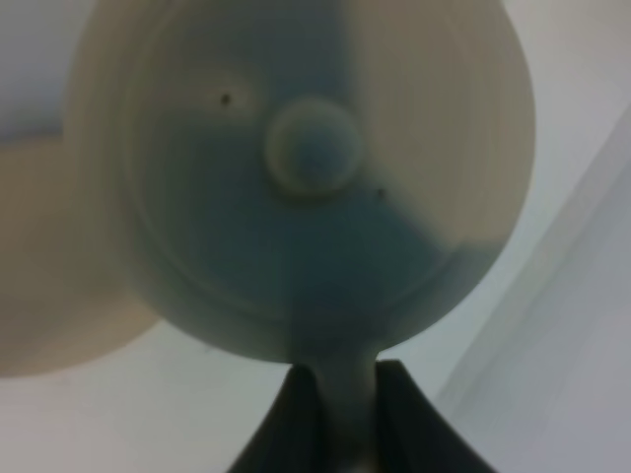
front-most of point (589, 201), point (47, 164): point (47, 164)
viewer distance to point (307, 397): 10.0 cm
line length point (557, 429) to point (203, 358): 32.2 cm
